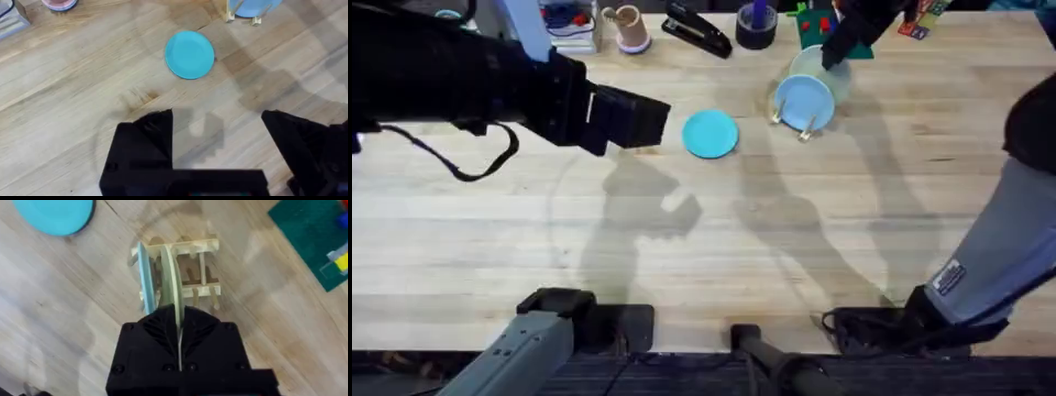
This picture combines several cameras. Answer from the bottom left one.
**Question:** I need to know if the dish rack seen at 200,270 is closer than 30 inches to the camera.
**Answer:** yep

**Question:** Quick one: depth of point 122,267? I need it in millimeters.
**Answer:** 321 millimeters, roughly.

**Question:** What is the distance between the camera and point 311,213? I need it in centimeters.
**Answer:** That's 27.2 centimeters.

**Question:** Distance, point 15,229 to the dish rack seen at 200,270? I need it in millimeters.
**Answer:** Somewhere around 283 millimeters.

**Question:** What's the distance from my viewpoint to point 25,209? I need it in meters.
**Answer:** Roughly 0.289 meters.

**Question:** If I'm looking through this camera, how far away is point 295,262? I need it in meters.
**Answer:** Its depth is about 0.302 meters.

